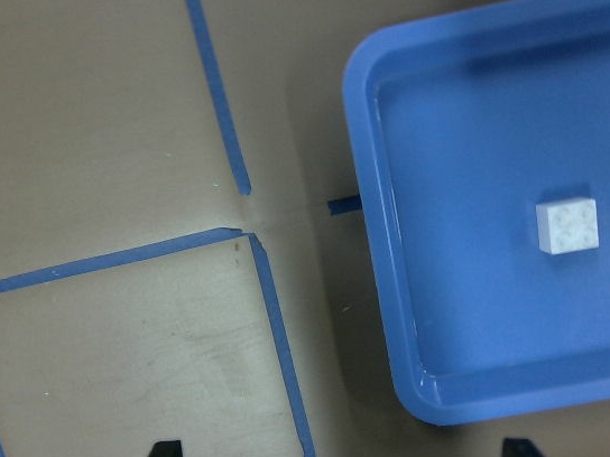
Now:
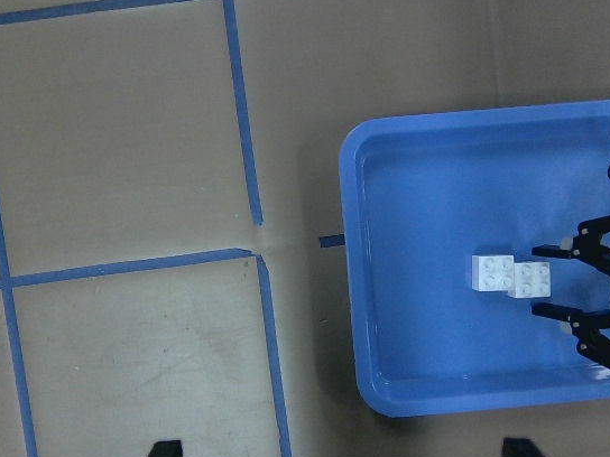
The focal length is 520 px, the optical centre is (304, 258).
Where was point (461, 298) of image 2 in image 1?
[525, 264]
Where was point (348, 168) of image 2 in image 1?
[356, 105]
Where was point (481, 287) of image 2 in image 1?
[554, 248]
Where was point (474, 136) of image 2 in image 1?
[532, 37]
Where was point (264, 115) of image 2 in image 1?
[235, 43]
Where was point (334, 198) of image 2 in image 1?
[342, 148]
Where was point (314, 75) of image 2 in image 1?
out of view
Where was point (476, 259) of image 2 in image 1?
[543, 211]
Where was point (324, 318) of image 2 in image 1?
[344, 306]
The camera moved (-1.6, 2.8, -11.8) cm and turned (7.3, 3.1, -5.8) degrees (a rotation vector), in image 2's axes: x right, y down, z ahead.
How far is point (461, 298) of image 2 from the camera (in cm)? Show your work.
Match in image 1: (525, 264)
Lens distortion: small
Without the rotation = (525, 264) rotated by (-7.3, -3.1, 5.8) degrees = (490, 351)
Shift in y = 351 - 298 = 53 px
Pixels from centre = 351 - 258 = 93 px
Depth = (focal length * move down - pixels from centre * move ahead) / shift = (520 * 2.8 - 93 * (-11.8)) / 53 = (1456 - (-1097.4)) / 53 = 2553.4 / 53 = 48.2 cm
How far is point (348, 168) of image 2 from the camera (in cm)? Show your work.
Match in image 1: (356, 105)
Lens distortion: small
Without the rotation = (356, 105) rotated by (-7.3, -3.1, 5.8) degrees = (338, 180)
Shift in y = 180 - 168 = 12 px
Pixels from centre = 180 - 258 = -78 px
Depth = (focal length * move down - pixels from centre * move ahead) / shift = (520 * 2.8 - (-78) * (-11.8)) / 12 = (1456 - 920.4) / 12 = 535.6 / 12 = 44.6 cm
